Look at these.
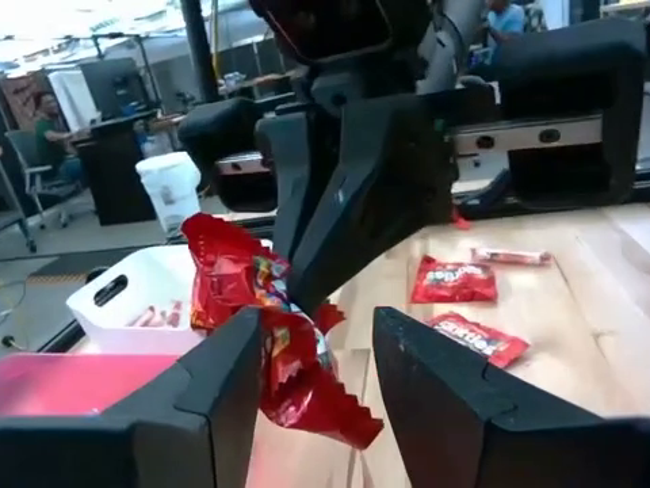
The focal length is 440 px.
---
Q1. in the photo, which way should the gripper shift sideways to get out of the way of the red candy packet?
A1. left

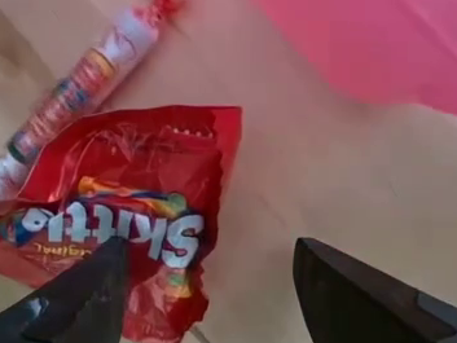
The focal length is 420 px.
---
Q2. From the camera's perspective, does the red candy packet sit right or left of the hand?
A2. left

